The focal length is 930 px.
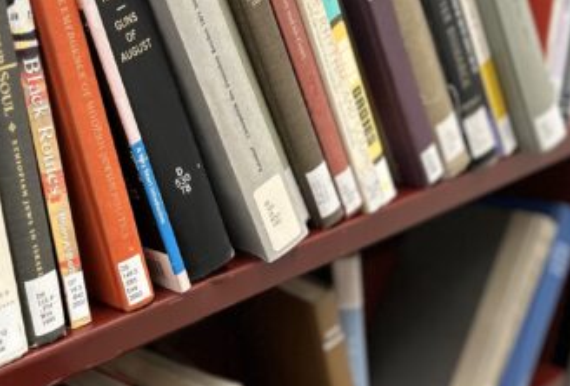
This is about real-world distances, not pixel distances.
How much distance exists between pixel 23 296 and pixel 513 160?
577mm

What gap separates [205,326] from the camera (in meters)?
1.06

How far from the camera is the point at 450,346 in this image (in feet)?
3.96

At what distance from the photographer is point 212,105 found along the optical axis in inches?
27.3

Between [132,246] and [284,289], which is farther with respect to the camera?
[284,289]

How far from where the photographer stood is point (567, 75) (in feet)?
3.48

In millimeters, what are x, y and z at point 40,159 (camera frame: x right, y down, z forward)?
(-163, -22, 617)

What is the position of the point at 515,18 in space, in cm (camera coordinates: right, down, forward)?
(22, -17, 94)

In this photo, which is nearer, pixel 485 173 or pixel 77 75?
pixel 77 75

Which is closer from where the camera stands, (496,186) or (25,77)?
(25,77)

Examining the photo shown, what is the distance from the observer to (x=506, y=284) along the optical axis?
1.18 metres

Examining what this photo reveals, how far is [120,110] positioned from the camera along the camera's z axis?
0.65 metres

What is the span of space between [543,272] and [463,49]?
1.30 ft

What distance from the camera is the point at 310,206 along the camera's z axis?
2.61 ft

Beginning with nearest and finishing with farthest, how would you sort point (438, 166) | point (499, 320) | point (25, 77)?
1. point (25, 77)
2. point (438, 166)
3. point (499, 320)

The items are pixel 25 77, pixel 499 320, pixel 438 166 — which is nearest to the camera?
pixel 25 77

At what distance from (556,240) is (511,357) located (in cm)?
16

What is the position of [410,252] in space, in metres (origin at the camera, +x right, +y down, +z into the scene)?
(0.18, 0.09, 1.33)

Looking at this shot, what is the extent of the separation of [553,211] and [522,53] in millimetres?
309

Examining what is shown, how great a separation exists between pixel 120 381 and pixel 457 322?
54cm

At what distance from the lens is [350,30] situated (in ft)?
2.74

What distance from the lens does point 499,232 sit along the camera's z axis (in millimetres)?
1217

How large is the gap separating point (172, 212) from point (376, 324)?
0.68 metres
